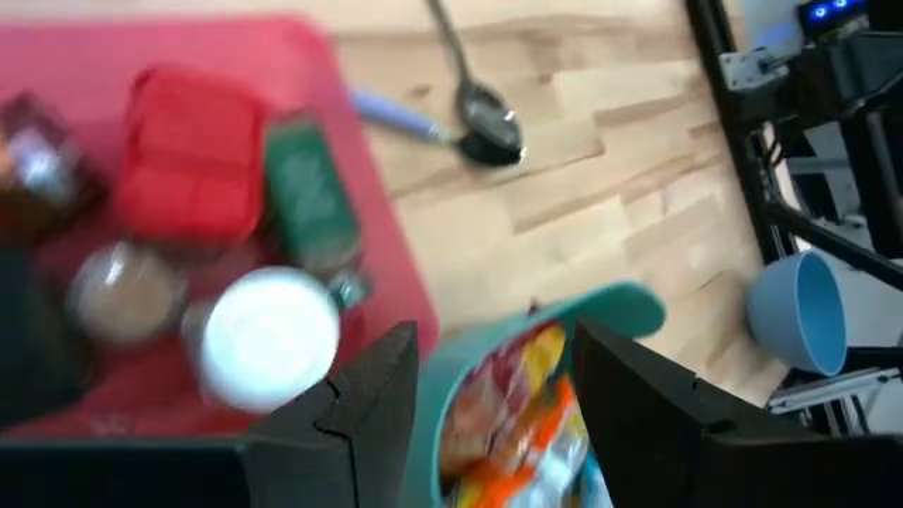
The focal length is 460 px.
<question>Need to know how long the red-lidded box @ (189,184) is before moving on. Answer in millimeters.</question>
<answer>Looks like 67 millimeters.</answer>
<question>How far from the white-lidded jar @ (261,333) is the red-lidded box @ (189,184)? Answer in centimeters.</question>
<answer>About 6.6 centimeters, straight-line.</answer>
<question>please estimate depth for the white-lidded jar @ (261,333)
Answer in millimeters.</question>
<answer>Estimated at 157 millimeters.</answer>
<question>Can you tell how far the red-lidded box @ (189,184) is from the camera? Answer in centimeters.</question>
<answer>Maybe 17.3 centimeters.</answer>
